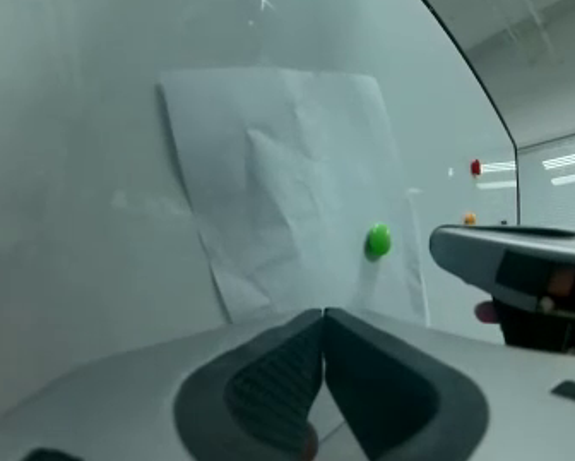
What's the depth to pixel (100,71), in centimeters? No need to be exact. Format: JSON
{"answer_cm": 11}
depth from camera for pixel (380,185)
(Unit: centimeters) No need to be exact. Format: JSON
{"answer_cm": 23}
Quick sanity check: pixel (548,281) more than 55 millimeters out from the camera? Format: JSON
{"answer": true}
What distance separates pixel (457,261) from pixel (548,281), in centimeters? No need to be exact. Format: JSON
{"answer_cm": 5}
